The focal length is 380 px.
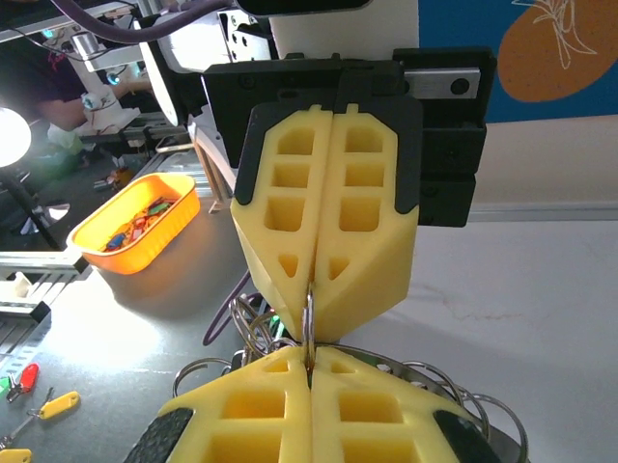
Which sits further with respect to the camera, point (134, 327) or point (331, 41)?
point (134, 327)

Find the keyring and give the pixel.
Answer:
(308, 323)

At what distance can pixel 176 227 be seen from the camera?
0.728 meters

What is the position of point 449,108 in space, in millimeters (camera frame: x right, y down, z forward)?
(51, -44, 136)

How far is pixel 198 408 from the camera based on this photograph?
2.53 inches

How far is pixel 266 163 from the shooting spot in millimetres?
108

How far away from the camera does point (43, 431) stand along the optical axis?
1.548 feet

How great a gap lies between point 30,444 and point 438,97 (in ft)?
1.947

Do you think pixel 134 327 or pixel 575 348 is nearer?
pixel 575 348

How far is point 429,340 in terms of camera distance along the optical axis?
1.592 ft

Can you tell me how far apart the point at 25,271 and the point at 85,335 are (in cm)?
26.3

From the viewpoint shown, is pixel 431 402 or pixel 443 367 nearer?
pixel 431 402

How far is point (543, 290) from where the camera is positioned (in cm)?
51.5

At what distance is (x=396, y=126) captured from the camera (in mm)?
108

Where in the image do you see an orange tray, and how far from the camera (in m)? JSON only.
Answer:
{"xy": [135, 217], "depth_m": 0.795}

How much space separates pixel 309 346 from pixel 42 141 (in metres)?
3.703

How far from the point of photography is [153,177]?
813mm

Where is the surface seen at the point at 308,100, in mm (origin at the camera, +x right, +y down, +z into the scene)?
(0, -42, 121)

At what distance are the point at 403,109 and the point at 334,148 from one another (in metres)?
0.024
